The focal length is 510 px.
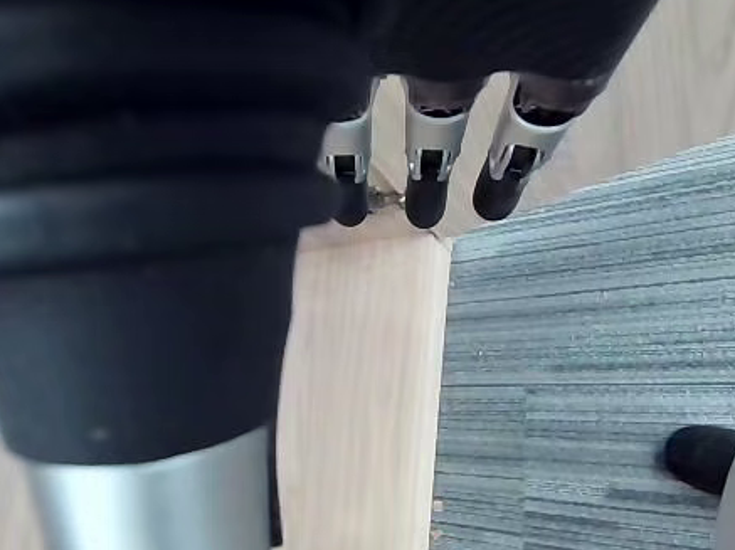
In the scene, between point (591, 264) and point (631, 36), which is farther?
point (591, 264)

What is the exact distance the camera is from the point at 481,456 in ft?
1.992

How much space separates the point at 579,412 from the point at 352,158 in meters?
0.531

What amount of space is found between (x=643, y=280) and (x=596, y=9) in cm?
59.7

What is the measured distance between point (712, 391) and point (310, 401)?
47.0 centimetres

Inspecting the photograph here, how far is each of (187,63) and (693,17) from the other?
1.654ft

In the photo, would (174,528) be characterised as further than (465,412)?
No

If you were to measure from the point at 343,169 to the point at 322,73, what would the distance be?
8.8cm

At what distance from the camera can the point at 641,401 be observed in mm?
548

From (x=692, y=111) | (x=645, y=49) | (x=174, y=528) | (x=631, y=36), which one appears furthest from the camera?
(x=692, y=111)

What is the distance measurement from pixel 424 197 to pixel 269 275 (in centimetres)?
12.2

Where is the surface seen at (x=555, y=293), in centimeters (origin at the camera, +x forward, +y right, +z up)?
(64.1, 23.6, -2.5)

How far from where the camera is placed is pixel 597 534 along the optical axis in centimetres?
51.7

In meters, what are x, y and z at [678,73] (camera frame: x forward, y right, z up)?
(0.479, 0.276, 0.177)

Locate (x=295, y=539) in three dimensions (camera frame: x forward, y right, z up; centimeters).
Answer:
(61.6, -9.4, -34.3)

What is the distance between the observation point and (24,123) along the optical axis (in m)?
0.047

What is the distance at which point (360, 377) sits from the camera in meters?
0.664

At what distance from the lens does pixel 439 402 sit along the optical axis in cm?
65.7

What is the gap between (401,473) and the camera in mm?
593

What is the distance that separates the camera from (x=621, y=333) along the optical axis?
585 mm

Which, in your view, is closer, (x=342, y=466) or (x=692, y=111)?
(x=692, y=111)

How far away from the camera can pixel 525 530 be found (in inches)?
21.69

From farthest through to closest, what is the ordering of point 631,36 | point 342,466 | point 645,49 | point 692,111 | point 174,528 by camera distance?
point 342,466
point 692,111
point 645,49
point 631,36
point 174,528
